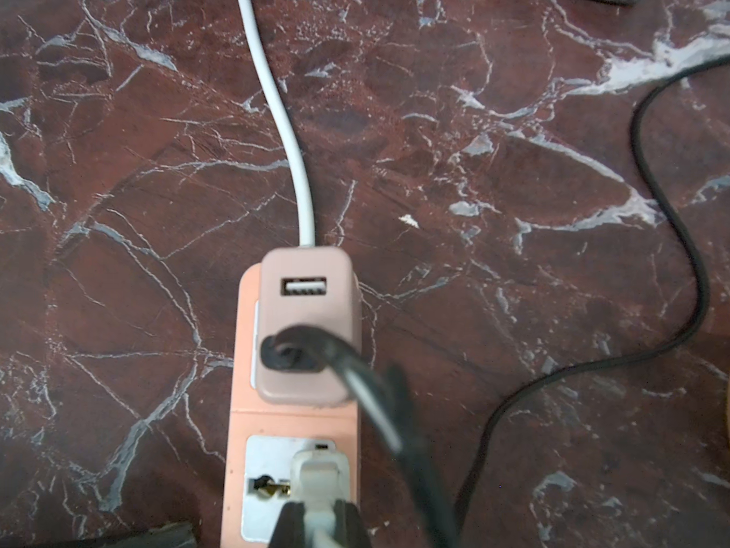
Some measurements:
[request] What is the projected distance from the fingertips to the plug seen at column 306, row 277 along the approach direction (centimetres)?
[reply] About 2.9 centimeters, forward only.
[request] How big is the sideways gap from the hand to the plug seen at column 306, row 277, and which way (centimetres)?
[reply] 0.4 centimeters to the left to line up with the plug seen at column 306, row 277.
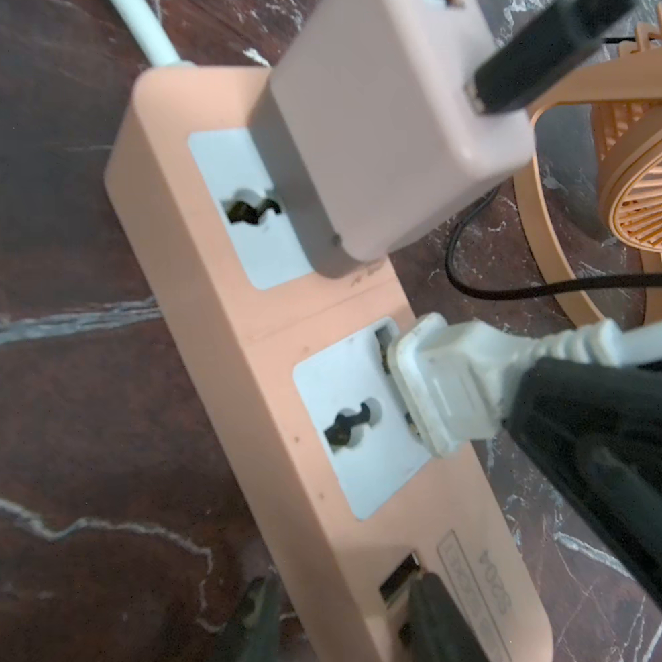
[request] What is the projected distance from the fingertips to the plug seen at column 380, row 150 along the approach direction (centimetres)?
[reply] About 2.1 centimeters, forward only.
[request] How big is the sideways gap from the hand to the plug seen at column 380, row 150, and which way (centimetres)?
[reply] 0.7 centimeters to the right to line up with the plug seen at column 380, row 150.
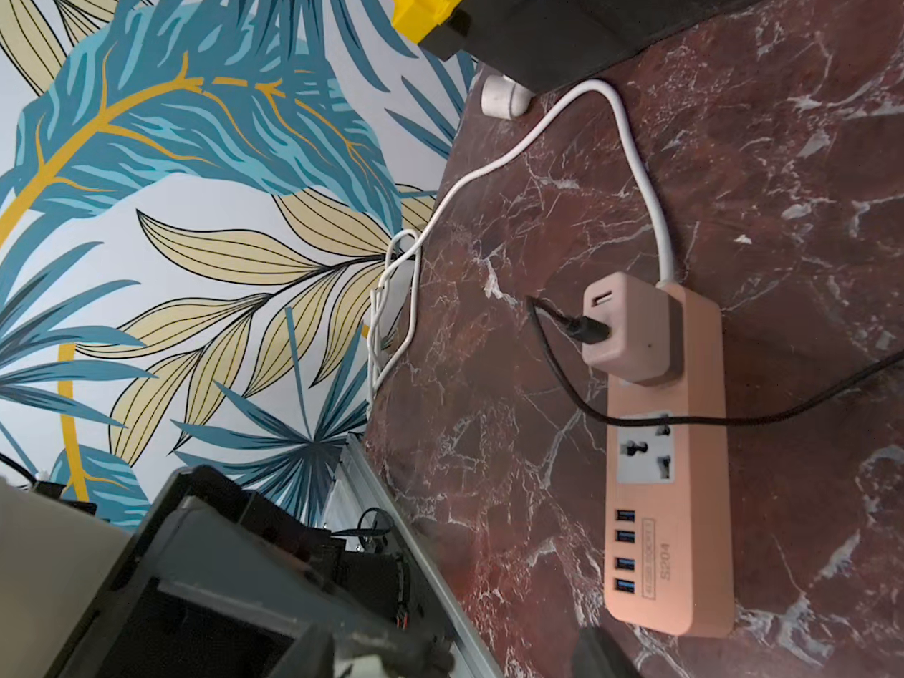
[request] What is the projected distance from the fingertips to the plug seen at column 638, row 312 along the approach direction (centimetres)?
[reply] About 15.0 centimeters, forward only.
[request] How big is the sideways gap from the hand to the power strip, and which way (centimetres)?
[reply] 9.8 centimeters to the right to line up with the power strip.
